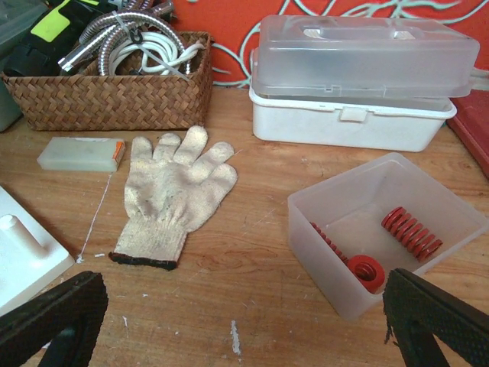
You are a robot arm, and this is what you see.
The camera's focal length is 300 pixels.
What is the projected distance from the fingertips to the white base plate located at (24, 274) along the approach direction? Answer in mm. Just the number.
126

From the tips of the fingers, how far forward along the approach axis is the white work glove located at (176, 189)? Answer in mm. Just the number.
221

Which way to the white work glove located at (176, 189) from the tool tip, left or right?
left

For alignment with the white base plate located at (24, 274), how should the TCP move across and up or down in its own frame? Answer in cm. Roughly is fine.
left 20 and down 12

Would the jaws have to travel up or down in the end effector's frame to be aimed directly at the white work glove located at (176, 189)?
down

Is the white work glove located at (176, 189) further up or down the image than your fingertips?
up

